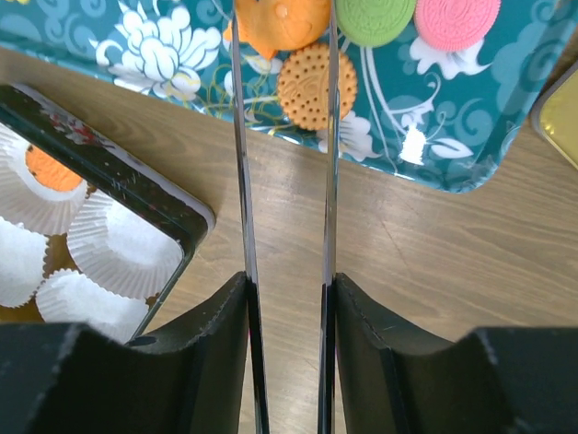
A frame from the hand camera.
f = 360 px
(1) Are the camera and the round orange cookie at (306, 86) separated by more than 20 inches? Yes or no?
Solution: No.
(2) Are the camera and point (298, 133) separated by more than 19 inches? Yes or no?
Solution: No.
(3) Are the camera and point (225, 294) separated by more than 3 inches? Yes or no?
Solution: Yes.
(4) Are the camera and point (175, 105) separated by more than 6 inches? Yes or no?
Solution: Yes.
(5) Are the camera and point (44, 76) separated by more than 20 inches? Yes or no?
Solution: No.
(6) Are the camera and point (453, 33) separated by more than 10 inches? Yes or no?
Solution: No.
